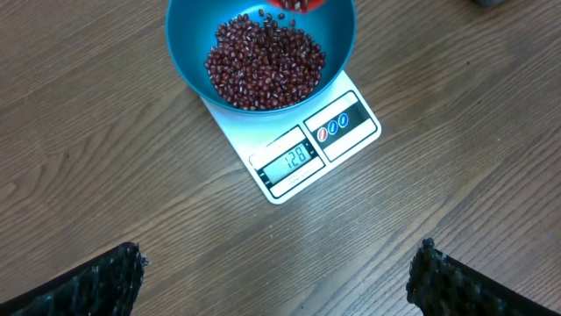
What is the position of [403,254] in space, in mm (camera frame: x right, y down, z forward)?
(136, 107, 317)

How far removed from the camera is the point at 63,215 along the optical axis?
327mm

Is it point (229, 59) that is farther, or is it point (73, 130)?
point (73, 130)

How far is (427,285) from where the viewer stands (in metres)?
0.090

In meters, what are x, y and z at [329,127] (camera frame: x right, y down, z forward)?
(0.052, -0.035, 0.318)

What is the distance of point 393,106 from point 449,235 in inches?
6.34

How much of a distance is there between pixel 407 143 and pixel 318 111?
113 millimetres

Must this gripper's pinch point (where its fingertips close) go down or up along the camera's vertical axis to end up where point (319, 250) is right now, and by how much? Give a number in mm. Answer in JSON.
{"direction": "down", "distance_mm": 69}

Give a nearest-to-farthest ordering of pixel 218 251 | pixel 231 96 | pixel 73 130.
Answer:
pixel 231 96 → pixel 218 251 → pixel 73 130

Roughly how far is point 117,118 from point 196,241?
177 millimetres

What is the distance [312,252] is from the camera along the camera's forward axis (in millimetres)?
319

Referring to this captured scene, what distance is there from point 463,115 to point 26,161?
52.5 cm

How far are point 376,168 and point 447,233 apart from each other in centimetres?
10.7

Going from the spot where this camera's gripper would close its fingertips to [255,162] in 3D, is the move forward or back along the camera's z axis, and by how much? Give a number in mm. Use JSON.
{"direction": "forward", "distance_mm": 218}

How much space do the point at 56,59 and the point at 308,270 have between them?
0.402 meters

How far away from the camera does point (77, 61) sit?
35.3 centimetres

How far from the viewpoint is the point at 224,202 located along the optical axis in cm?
32.7

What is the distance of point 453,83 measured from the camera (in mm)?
343

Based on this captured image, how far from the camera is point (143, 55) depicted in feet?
1.158

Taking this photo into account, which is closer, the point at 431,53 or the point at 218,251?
the point at 218,251

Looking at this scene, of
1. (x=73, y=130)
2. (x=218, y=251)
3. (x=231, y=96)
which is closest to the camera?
(x=231, y=96)

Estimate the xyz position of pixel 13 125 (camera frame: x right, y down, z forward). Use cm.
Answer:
(-32.7, -4.1, 34.3)

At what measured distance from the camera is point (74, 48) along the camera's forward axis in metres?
0.356

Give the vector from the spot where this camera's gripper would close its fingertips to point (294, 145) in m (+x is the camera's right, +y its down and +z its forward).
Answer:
(0.014, -0.049, 0.220)

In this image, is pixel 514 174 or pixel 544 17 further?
pixel 544 17

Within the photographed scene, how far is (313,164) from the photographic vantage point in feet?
1.034

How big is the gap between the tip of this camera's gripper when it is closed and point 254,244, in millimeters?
235
